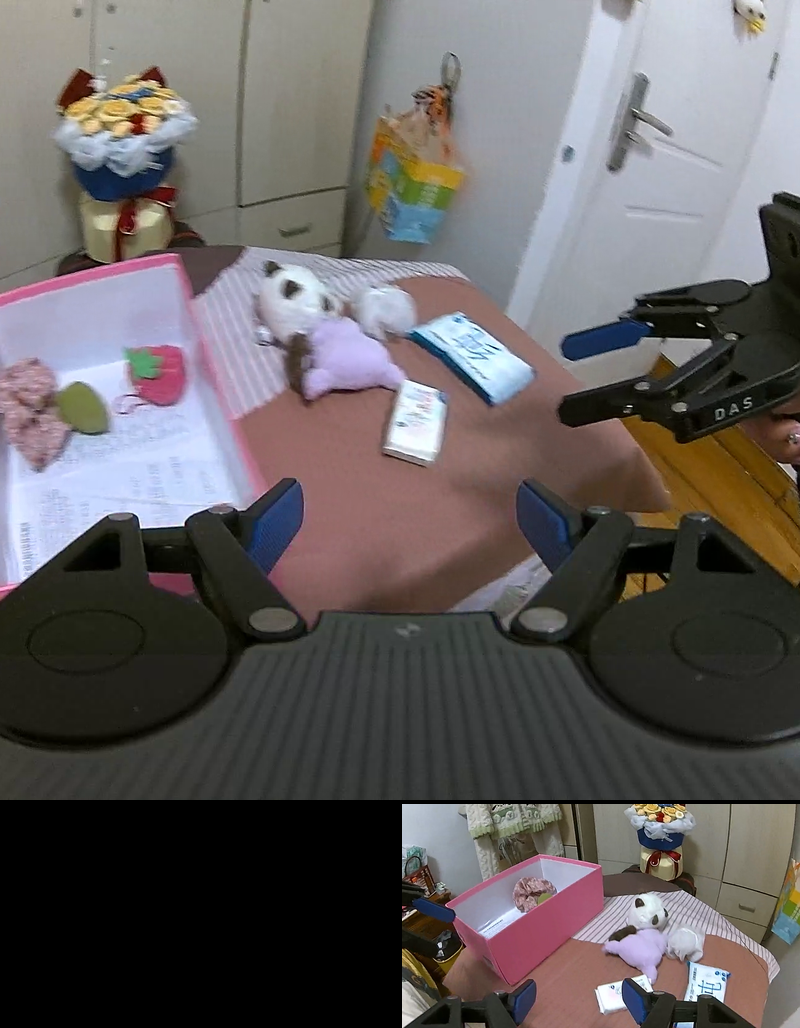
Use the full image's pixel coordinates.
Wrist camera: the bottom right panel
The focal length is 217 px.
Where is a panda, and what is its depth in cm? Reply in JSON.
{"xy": [648, 911], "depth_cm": 38.5}
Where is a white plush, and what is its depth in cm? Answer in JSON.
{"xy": [685, 943], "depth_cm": 33.3}
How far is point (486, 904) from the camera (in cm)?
47.8
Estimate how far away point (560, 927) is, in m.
0.406
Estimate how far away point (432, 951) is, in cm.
15.9
